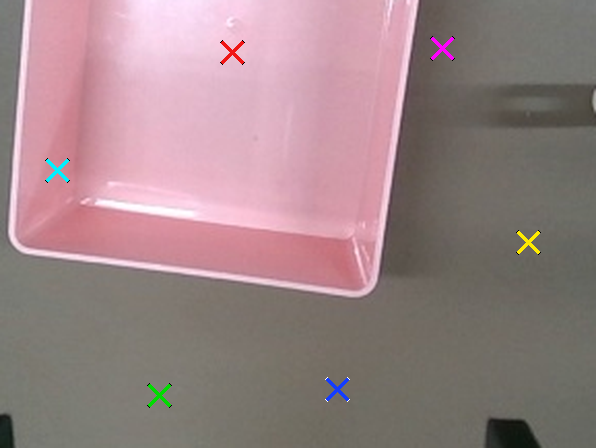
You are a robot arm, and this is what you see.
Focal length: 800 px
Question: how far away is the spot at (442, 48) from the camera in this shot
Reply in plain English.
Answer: The spot at (442, 48) sits about 58.4 centimetres away.

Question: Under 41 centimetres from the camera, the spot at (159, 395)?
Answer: Nope

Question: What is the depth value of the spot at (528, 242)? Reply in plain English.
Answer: The spot at (528, 242) sits about 61.6 centimetres away.

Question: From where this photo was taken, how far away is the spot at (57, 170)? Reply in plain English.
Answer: 57.0 centimetres, roughly.

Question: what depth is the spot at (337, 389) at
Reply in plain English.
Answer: 64.5 centimetres from the camera.

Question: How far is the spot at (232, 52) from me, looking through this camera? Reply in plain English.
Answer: The spot at (232, 52) sits about 58.6 centimetres away.

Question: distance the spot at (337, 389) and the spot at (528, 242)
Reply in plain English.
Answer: Just about 18.9 centimetres.

